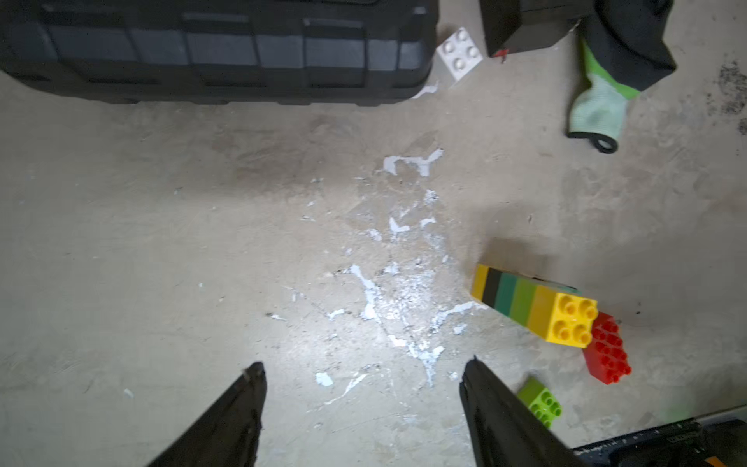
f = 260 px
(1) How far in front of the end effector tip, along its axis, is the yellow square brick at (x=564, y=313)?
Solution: Approx. 67 millimeters
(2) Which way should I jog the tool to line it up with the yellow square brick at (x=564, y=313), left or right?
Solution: Right
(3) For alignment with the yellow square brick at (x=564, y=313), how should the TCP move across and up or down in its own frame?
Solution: Right 126 millimeters, then down 35 millimeters
